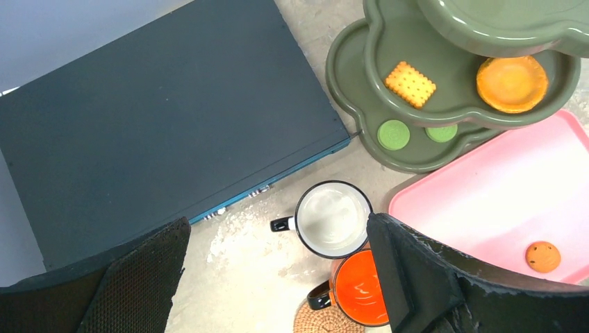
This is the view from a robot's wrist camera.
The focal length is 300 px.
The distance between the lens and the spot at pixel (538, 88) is 28 cm.
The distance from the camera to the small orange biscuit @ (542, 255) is 41 cm.
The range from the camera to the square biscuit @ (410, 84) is 30 cm.
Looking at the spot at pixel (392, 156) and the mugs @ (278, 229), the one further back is the spot at pixel (392, 156).
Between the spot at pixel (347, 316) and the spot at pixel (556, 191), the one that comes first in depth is the spot at pixel (347, 316).
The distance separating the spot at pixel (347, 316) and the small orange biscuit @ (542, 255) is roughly 29 cm.
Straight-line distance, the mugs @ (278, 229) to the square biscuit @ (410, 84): 21 cm.
